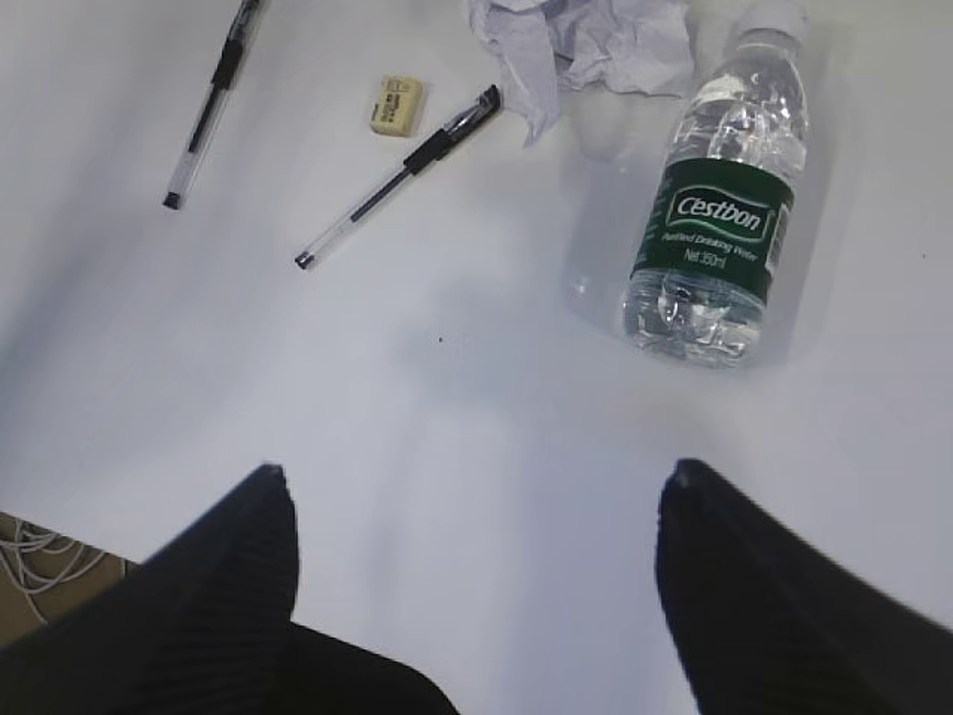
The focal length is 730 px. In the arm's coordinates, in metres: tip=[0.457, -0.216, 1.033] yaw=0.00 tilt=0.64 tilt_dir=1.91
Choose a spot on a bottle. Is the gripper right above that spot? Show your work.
Bottle: at (706, 261)
Spot straight below the gripper: (583, 466)
Gap right in the image ≈ 0.059 m
Gap up in the image ≈ 0.087 m
Image right, in the arm's axes = (cos(yaw), sin(yaw)) = (cos(0.00), sin(0.00)) = (1.000, 0.000)
Image up, in the arm's axes = (-sin(yaw), cos(yaw)) = (0.000, 1.000)
Move = gap right × image right + gap up × image up = 0.059 × (1.000, 0.000) + 0.087 × (0.000, 1.000) = (0.059, 0.087) m
Target = tip + move = (0.457, -0.216) + (0.059, 0.087) = (0.516, -0.129) m
Length of the move = √(0.059² + 0.087²) = 0.105 m
Lined up (within 0.02 m)? 0.105 ≥ 0.02, so no
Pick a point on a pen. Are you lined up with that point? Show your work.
Pen: at (487, 105)
Spot straight below the gripper: (583, 466)
Gap right in the image ≈ -0.048 m
Gap up in the image ≈ 0.201 m
Image right, in the arm's axes = (cos(yaw), sin(yaw)) = (cos(0.00), sin(0.00)) = (1.000, 0.000)
Image up, in the arm's axes = (-sin(yaw), cos(yaw)) = (0.000, 1.000)
Move = gap right × image right + gap up × image up = -0.048 × (1.000, 0.000) + 0.201 × (0.000, 1.000) = (-0.048, 0.201) m
Target = tip + move = (0.457, -0.216) + (-0.048, 0.201) = (0.409, -0.015) m
Length of the move = √((-0.048)² + 0.201²) = 0.207 m
Lined up (within 0.02 m)? 0.207 ≥ 0.02, so no
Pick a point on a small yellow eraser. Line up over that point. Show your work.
Small yellow eraser: at (395, 110)
Spot straight below the gripper: (583, 466)
Gap right in the image ≈ -0.101 m
Gap up in the image ≈ 0.201 m
Image right, in the arm's axes = (cos(yaw), sin(yaw)) = (cos(0.00), sin(0.00)) = (1.000, 0.000)
Image up, in the arm's axes = (-sin(yaw), cos(yaw)) = (0.000, 1.000)
Move = gap right × image right + gap up × image up = -0.101 × (1.000, 0.000) + 0.201 × (0.000, 1.000) = (-0.101, 0.201) m
Target = tip + move = (0.457, -0.216) + (-0.101, 0.201) = (0.356, -0.015) m
Length of the move = √((-0.101)² + 0.201²) = 0.225 m
Already lined up (within 0.02 m)? 0.225 ≥ 0.02, so no
